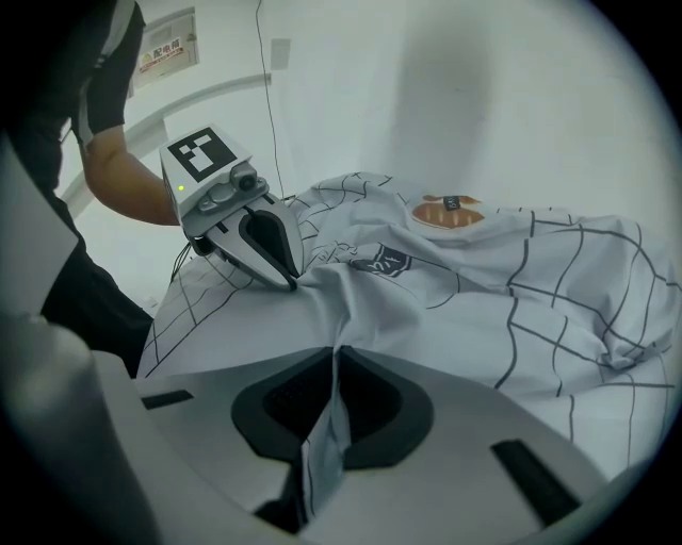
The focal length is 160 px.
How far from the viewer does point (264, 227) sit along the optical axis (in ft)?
0.599

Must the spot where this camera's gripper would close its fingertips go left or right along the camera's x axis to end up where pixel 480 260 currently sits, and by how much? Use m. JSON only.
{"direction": "right", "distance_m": 0.155}

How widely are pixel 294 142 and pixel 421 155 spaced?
81.4 centimetres

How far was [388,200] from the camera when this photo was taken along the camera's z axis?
0.913 feet

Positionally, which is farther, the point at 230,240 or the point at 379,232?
the point at 379,232

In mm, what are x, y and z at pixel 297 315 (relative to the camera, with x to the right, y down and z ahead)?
(-41, 42, 148)

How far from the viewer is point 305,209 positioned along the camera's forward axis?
14.46 inches

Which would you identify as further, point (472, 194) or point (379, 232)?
point (472, 194)

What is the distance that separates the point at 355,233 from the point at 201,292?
0.254m

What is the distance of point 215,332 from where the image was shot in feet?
0.476

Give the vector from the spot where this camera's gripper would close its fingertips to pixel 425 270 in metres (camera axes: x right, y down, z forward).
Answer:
(0.096, -0.054, 0.051)

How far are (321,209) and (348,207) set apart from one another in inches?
2.49

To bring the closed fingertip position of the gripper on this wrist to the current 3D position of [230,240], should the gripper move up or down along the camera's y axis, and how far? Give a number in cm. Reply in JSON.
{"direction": "up", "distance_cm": 8.5}

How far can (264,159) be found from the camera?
83.8 centimetres

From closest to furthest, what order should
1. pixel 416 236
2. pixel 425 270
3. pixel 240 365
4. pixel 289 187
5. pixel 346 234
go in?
pixel 240 365 < pixel 425 270 < pixel 416 236 < pixel 346 234 < pixel 289 187

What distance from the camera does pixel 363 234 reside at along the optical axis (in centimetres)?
21.8

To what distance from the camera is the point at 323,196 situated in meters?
0.358

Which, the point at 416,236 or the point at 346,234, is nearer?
the point at 416,236

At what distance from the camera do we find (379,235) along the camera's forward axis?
202 mm

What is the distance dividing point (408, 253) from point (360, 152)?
17.77 inches

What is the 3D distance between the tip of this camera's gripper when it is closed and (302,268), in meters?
0.095

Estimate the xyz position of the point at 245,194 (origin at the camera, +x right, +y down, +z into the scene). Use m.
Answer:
(-0.104, -0.084, 0.151)

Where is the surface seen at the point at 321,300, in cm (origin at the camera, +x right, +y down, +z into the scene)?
(-1.9, 2.8, 15.2)

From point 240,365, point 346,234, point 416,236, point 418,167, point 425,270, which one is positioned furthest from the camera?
point 418,167

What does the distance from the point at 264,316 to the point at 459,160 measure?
410 millimetres

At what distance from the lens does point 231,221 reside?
0.475 ft

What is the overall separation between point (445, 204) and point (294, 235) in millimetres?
241
